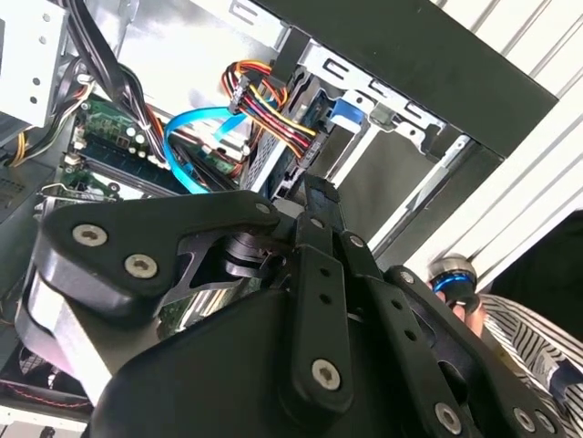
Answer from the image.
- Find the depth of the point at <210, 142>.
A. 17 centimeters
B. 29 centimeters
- B
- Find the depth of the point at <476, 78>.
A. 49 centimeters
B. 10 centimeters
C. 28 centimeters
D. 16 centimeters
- D
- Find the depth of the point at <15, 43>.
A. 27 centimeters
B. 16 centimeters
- B
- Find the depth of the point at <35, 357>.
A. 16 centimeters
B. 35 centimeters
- B
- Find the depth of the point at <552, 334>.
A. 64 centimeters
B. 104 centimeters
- A
